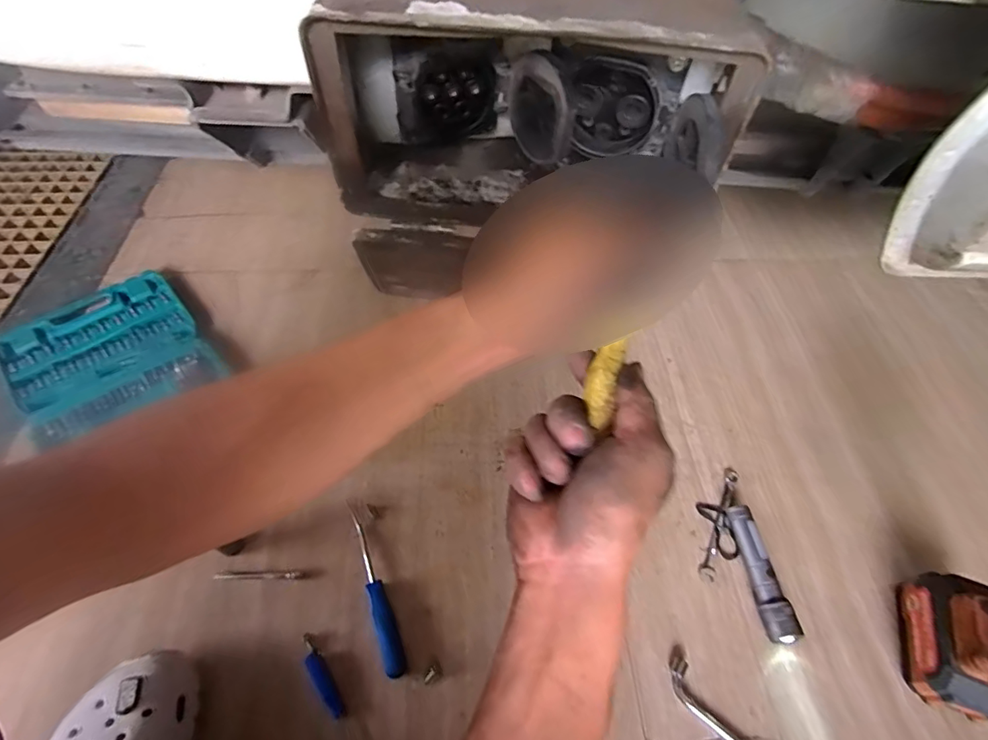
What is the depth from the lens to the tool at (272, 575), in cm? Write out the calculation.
Edges: (214, 575), (317, 575)
Actual span across the line of sight ≈ 12.1 cm
Apparent span = 317 − 214 = 103 px
Focal length ≈ 510 px
Depth = focal length × actual span / apparent span = 510 × 12.1 / 103 = 59.9 cm
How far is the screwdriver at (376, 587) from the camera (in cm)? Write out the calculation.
Edges: (356, 508), (397, 678)
Actual span across the line of sight ≈ 20.0 cm
Apparent span = √((397 − 356)² + (678 − 508)²) = 175 px
Depth = focal length × actual span / apparent span = 510 × 20.0 / 175 = 58.3 cm
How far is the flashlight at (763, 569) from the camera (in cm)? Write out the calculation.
Edges: (733, 505), (790, 644)
Actual span across the line of sight ≈ 17.6 cm
Apparent span = √((790 − 733)² + (644 − 505)²) = 150 px
Depth = focal length × actual span / apparent span = 510 × 17.6 / 150 = 59.8 cm
